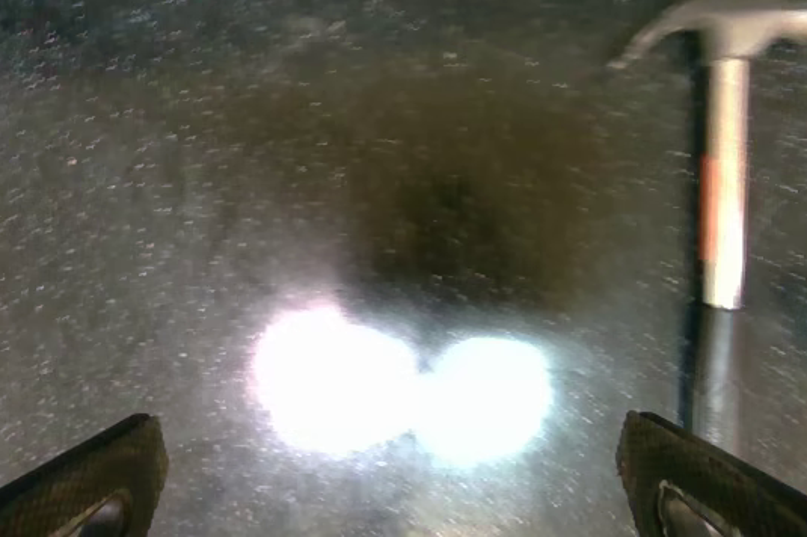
How should I move — left/right, up/down — so the gripper aims at the hammer seen at column 723, row 190? Report lengths in millimetres.
Slide 109 mm to the right and 19 mm up.

Distance the end effector must still advance to draw even with the hammer seen at column 723, row 190? Report lengths in millimetres.
Approx. 87 mm.

